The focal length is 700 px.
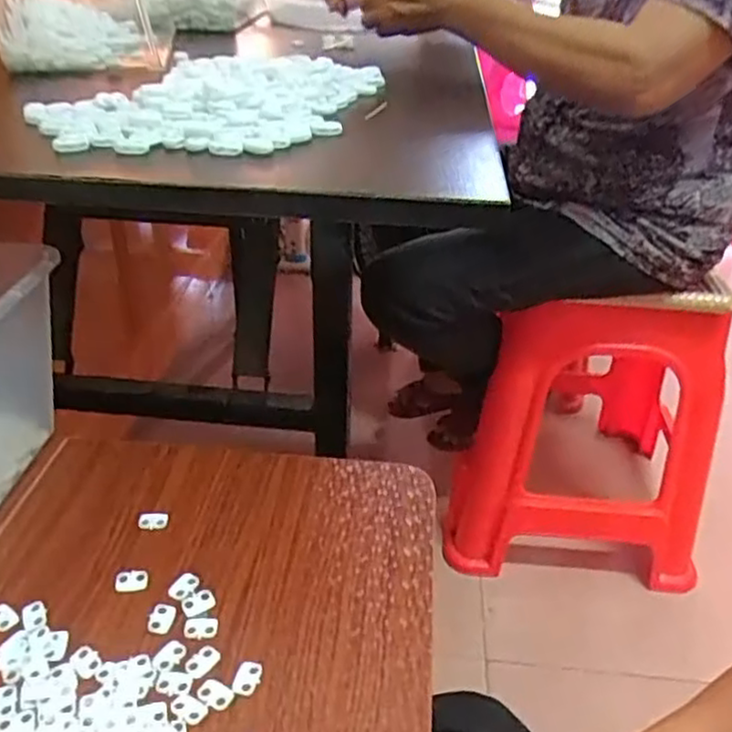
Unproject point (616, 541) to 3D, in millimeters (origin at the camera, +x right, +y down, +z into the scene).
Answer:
(373, 262, 1040)

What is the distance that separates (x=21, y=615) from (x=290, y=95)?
0.418m

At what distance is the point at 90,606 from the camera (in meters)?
0.416

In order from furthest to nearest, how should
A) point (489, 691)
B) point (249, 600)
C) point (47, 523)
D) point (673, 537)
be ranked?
1. point (673, 537)
2. point (489, 691)
3. point (47, 523)
4. point (249, 600)

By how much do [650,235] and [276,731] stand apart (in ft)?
2.209

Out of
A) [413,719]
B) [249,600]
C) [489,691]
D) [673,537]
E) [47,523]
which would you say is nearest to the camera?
[413,719]

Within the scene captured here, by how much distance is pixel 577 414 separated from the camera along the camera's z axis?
1.454 metres

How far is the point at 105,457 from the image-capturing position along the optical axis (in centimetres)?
52.4

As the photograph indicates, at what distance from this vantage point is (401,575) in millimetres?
447

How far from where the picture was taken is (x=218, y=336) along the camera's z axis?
1.616 meters

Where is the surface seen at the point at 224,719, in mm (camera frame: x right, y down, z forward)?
(-73, 183, 362)

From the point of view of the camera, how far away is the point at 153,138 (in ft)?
1.564

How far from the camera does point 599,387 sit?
134.0 cm

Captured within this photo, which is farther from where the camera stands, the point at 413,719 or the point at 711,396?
the point at 711,396

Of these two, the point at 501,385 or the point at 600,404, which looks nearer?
the point at 501,385

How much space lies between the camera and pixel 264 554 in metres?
0.457

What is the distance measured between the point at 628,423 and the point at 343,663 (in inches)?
43.03

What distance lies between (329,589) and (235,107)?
34.8 centimetres

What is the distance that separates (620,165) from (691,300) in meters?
0.203

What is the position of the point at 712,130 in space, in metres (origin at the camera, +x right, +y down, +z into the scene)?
(0.381, -0.259, 0.768)

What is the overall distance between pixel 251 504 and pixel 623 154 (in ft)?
1.964

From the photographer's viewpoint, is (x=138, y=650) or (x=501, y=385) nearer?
(x=138, y=650)

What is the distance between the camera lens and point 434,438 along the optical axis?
3.818 ft
